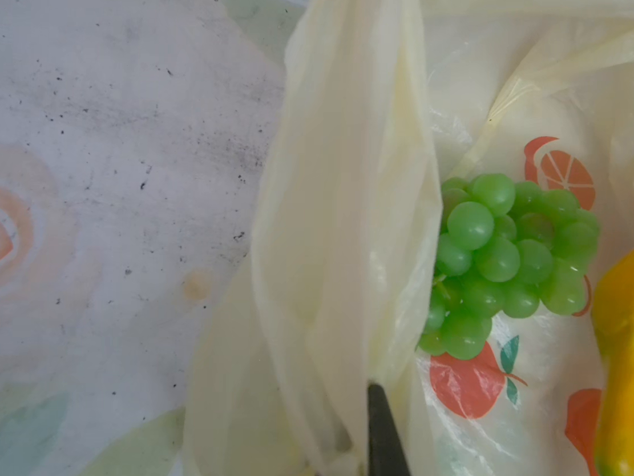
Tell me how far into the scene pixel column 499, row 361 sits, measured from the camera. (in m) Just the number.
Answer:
0.199
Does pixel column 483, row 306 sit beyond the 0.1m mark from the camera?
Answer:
Yes
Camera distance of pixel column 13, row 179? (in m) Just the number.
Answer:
0.171
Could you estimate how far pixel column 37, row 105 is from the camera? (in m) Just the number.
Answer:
0.178
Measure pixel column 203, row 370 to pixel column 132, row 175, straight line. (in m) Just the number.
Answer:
0.085
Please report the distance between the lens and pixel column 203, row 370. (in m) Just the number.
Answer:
0.172
